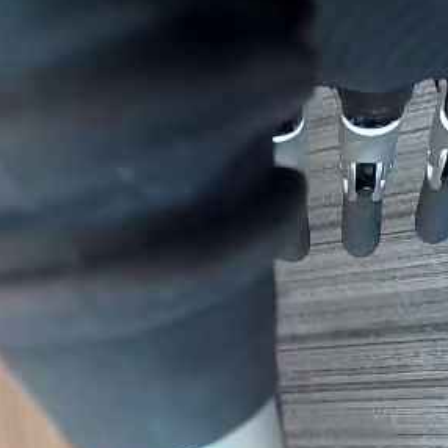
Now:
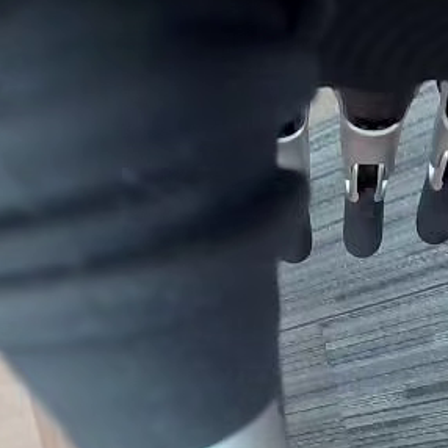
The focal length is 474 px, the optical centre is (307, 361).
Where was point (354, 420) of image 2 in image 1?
hidden
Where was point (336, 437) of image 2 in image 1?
hidden
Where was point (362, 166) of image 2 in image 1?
on the gripper
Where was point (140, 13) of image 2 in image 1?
on the gripper
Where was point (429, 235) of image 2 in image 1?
on the gripper
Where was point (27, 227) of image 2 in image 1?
on the gripper
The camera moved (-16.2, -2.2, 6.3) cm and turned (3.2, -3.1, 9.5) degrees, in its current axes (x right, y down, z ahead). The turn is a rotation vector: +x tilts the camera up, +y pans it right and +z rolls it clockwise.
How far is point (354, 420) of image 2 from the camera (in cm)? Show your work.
Same point in image 1: hidden, so can't triangulate
Depth ≈ 62.0 cm
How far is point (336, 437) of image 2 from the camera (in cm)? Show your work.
Same point in image 1: hidden, so can't triangulate
Depth ≈ 63.1 cm
